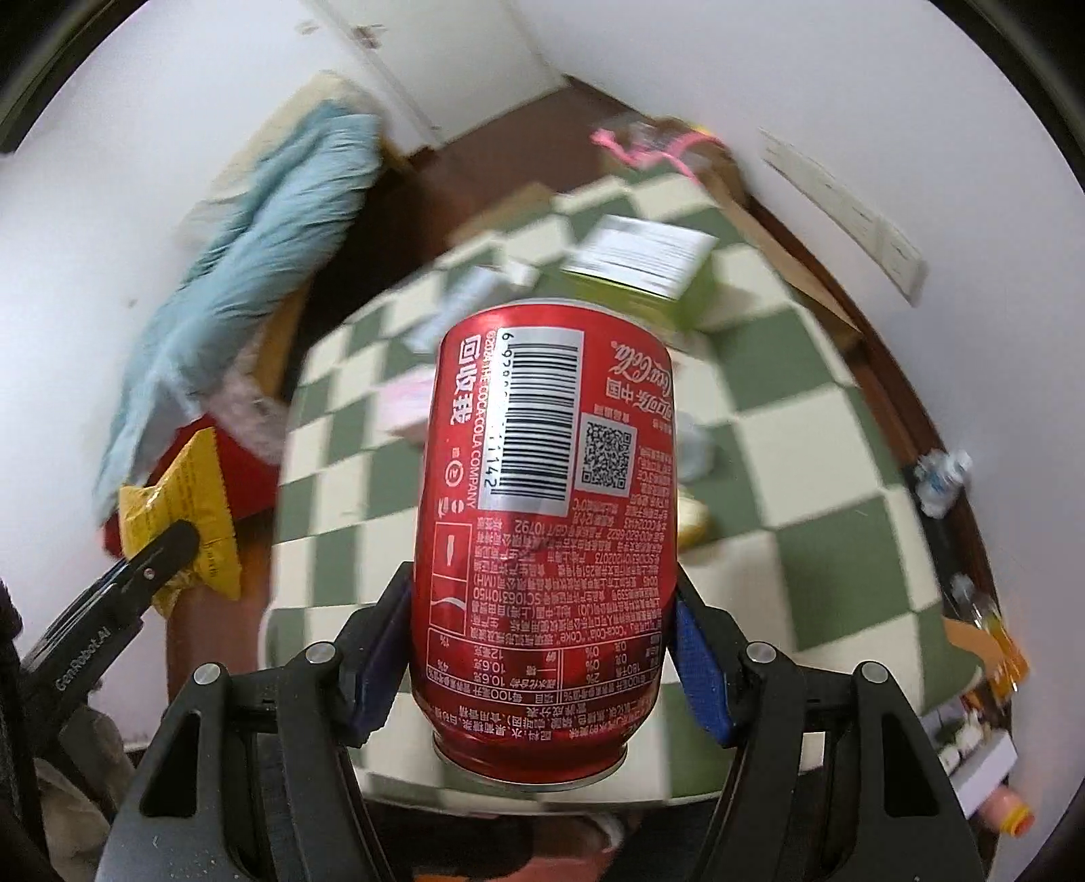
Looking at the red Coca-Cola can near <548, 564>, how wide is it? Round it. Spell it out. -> Two inches
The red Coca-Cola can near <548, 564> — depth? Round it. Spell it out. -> Three inches
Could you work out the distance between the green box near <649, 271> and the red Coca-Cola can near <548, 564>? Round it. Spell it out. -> Nine inches
